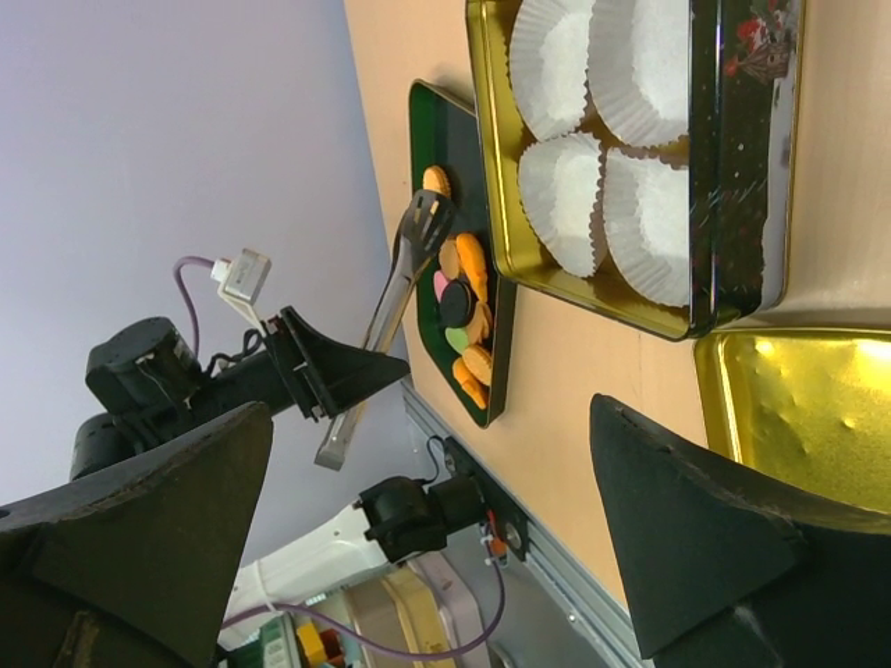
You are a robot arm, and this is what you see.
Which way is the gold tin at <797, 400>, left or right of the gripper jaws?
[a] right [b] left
a
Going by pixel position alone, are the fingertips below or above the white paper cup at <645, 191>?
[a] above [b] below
b
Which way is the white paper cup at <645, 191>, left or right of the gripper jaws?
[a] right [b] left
a
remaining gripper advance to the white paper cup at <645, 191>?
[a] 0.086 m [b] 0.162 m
b
